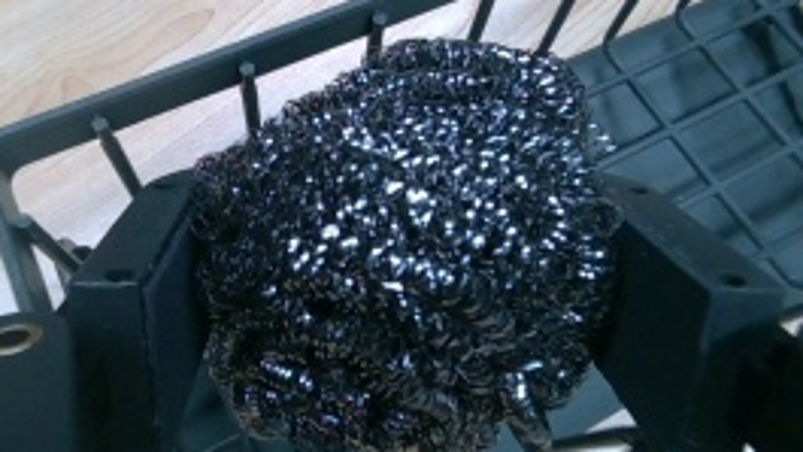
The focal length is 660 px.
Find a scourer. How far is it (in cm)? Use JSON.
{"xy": [404, 216], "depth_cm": 7.4}
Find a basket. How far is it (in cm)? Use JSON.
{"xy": [743, 1], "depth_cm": 20.5}
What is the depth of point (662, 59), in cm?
19.3
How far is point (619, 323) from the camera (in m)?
0.084
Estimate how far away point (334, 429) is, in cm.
8.0
